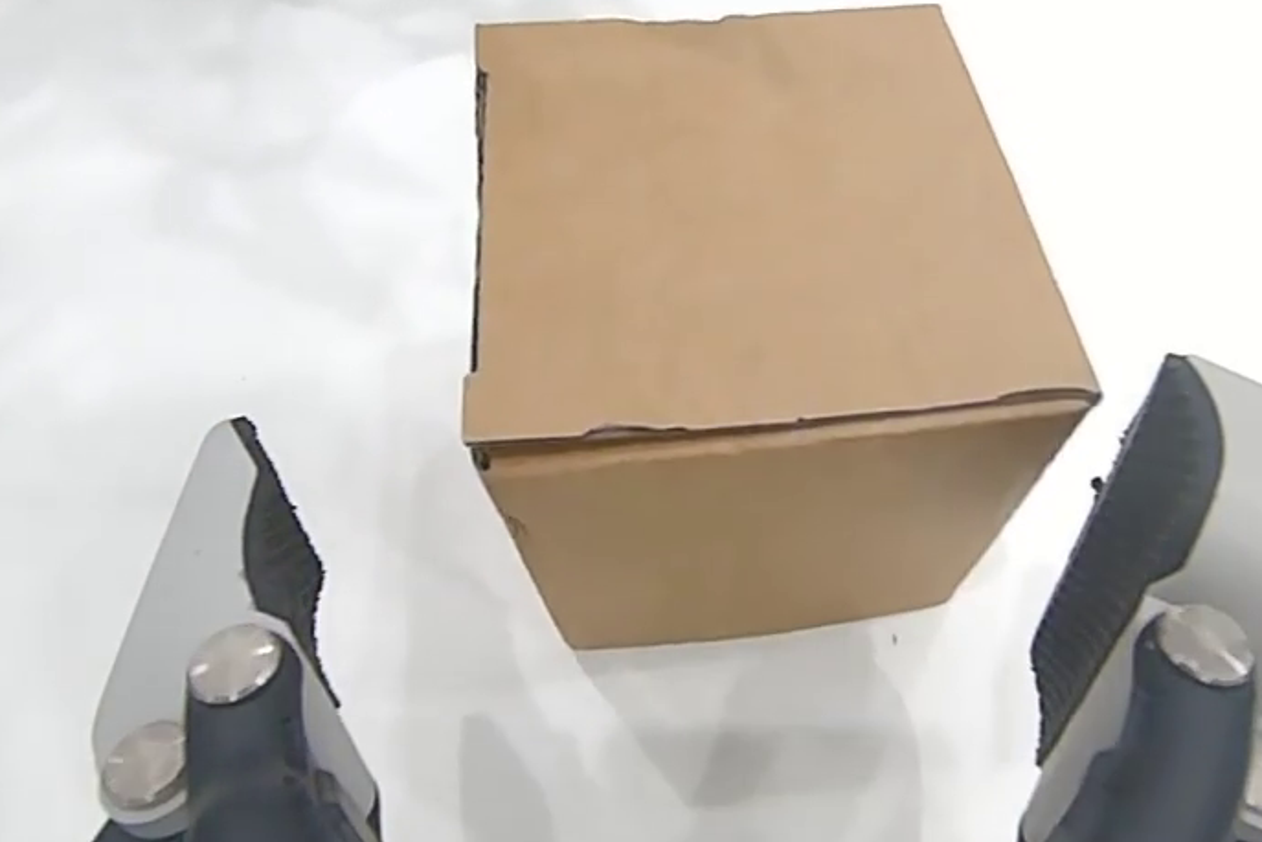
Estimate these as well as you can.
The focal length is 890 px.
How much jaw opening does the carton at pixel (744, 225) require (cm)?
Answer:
~8.0 cm
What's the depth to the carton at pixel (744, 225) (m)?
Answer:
~0.127 m
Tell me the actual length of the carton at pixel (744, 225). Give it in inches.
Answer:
~4.5 in
